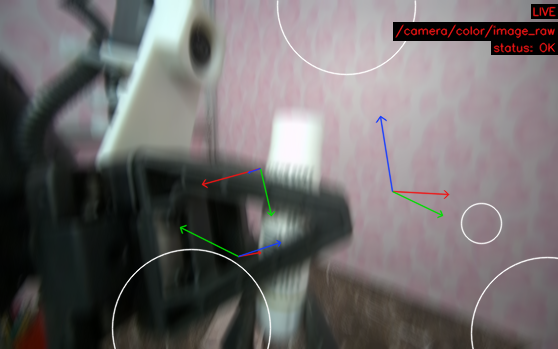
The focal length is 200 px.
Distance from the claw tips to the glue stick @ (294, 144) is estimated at 6.4 centimetres.
